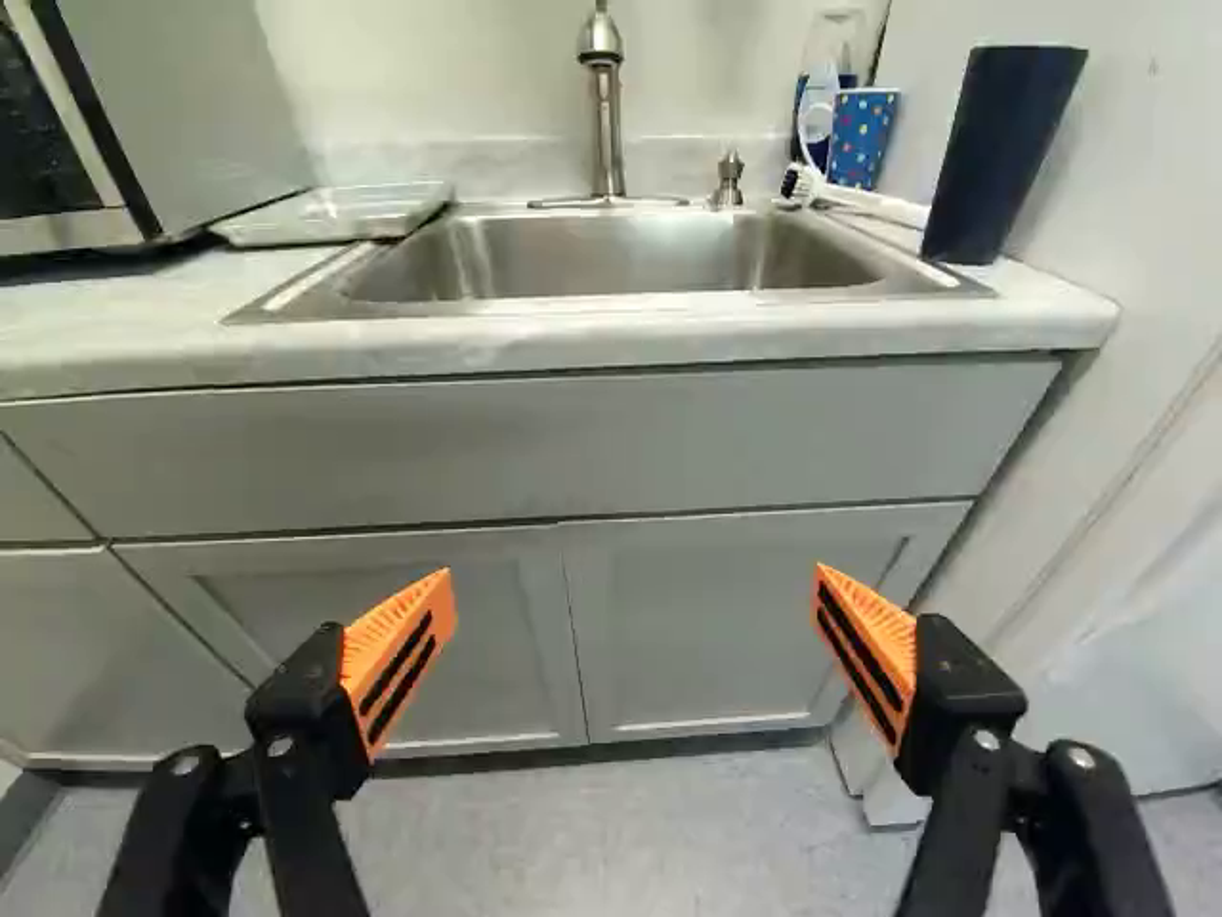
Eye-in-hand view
Q: To grasp the white-dotted blue cup, what opening width is needed?
A: 7.9cm
Q: How far is the dark blue tumbler from where the picture was taken?
A: 38.4cm
